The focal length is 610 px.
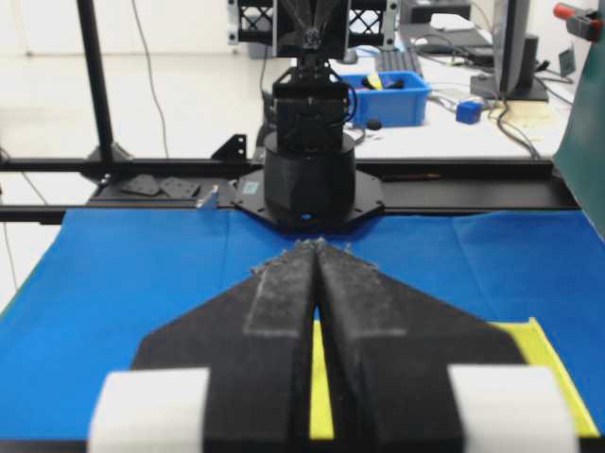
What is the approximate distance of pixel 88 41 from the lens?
768 millimetres

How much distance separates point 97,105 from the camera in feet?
2.64

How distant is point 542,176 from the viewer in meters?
0.83

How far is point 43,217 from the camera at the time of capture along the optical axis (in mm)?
790

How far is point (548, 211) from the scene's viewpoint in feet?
2.49
